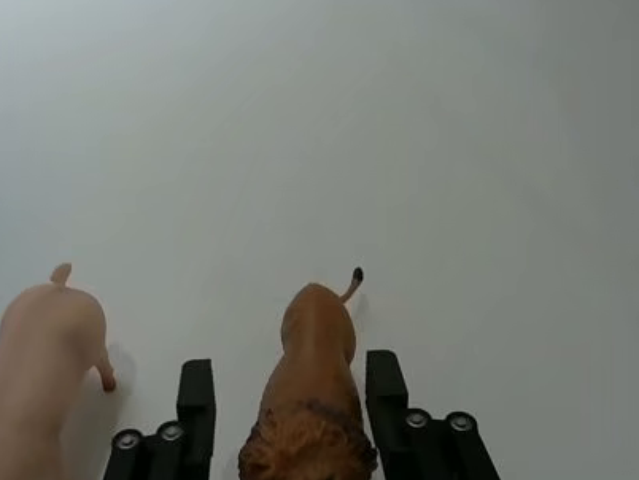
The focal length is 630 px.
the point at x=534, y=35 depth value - 15.4 in.
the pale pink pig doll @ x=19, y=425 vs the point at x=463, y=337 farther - The point at x=463, y=337.
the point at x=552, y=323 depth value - 9.9 in.
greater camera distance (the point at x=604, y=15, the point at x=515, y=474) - The point at x=604, y=15.
